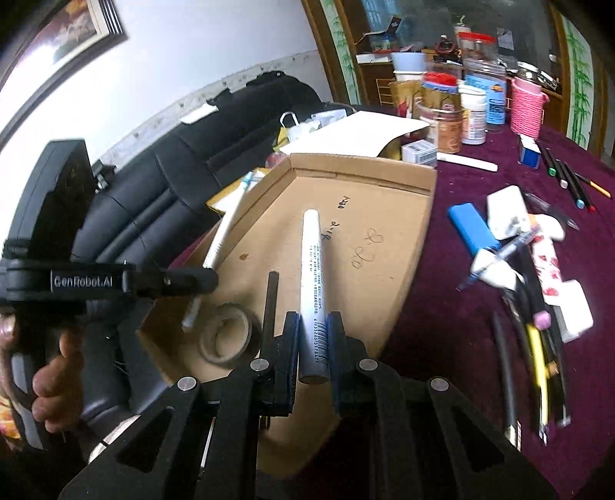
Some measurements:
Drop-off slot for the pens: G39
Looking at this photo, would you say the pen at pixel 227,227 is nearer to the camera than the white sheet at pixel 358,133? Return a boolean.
true
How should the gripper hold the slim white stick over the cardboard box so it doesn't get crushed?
Gently, with light pressure
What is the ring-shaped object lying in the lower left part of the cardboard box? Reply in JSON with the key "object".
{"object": "tape roll"}
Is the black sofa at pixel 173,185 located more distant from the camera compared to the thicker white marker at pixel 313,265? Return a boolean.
true
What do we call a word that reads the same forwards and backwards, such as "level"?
A word that reads the same in both directions is called a palindrome.
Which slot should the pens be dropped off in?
G39
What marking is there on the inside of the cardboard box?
Dark handwritten scribbles
